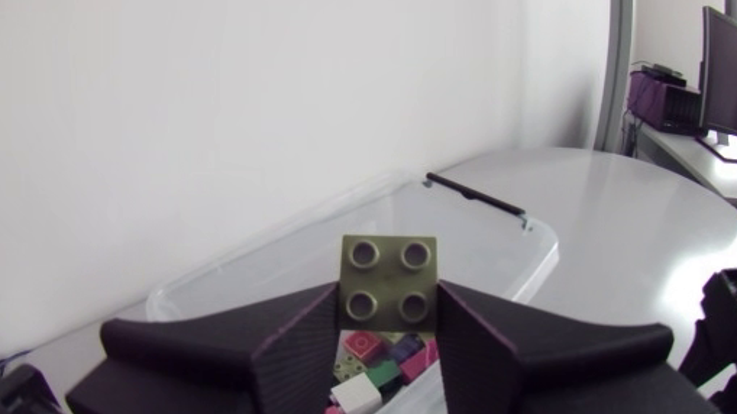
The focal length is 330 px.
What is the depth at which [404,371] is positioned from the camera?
29.2 centimetres

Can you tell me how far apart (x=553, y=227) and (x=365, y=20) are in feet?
1.563

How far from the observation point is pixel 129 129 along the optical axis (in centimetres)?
35.1

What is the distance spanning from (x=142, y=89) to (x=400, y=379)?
0.467 metres

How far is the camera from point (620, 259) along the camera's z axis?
1.346ft

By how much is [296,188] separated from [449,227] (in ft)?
1.025

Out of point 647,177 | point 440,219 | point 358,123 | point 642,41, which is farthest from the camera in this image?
point 642,41

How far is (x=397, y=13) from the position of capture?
1.661ft

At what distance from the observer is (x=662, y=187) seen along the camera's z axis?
22.34 inches

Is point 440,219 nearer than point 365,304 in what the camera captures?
No

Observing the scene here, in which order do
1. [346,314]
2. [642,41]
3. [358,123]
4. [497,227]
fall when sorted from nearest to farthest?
[346,314] < [497,227] < [358,123] < [642,41]

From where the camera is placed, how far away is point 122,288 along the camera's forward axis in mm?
417

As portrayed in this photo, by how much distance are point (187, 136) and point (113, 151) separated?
0.377 feet

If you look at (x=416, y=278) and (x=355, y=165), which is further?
(x=355, y=165)

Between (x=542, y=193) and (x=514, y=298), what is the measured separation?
506mm

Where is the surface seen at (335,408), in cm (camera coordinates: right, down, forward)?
(-3.3, 18.8, 26.4)

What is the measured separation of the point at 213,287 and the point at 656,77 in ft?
5.034

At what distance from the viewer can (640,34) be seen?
1.303 metres

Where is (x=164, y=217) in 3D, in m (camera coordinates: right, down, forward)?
(-0.310, 0.018, 0.429)

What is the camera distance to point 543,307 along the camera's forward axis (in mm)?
370

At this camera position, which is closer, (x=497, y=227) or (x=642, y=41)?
(x=497, y=227)

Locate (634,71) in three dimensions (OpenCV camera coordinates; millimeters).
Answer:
(1099, -563, 942)

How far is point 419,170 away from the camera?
69.4 centimetres
